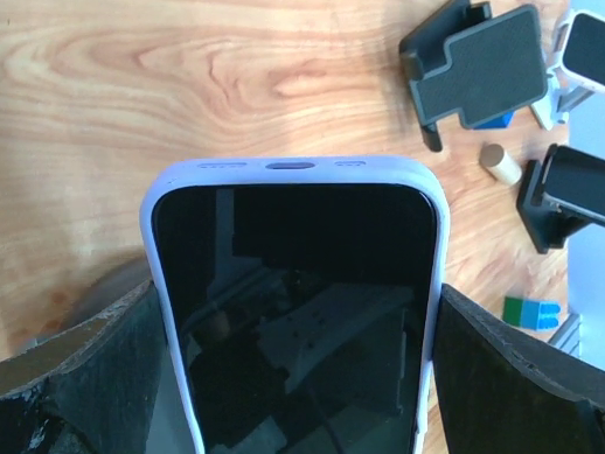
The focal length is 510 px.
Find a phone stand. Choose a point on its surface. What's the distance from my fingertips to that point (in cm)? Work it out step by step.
Where the fingertips would meet: pixel (301, 290), depth ~ 14.9 cm
Phone stand: pixel (470, 51), depth ~ 34.0 cm
Ahead = object depth - fingertip depth = 34.0 - 14.9 = 19.1 cm
Right of the fingertips ~ 11.3 cm
Down from the fingertips ~ -13.9 cm
Total distance = sqrt(ahead**2 + right**2 + down**2) = sqrt(19.1**2 + 11.3**2 + (-13.9)**2) = 26.2 cm
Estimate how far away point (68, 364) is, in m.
0.083
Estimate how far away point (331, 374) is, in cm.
14.5
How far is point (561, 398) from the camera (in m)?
0.072
